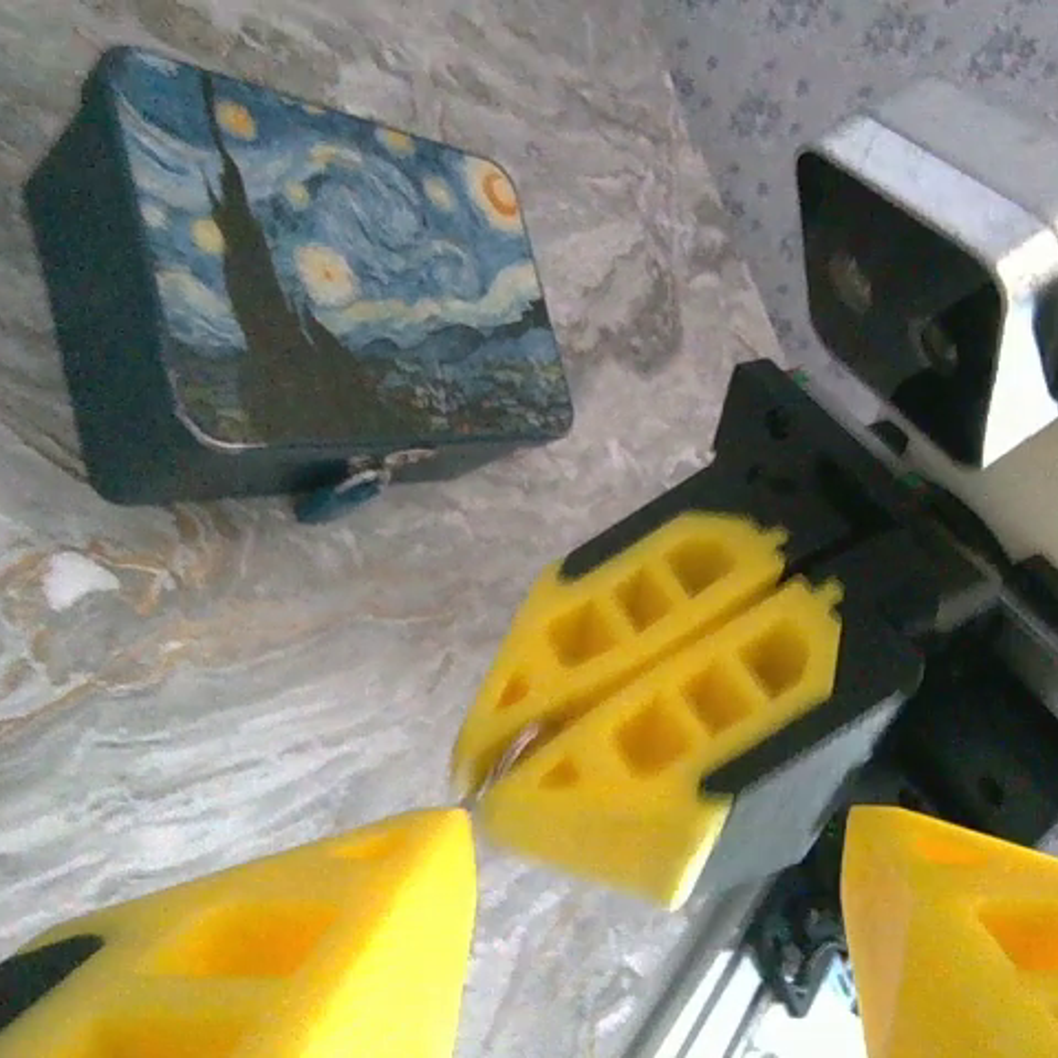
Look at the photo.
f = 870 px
1. Judging by the image, how wide do you think the starry-night printed box is (m)?
Approximately 0.182 m.
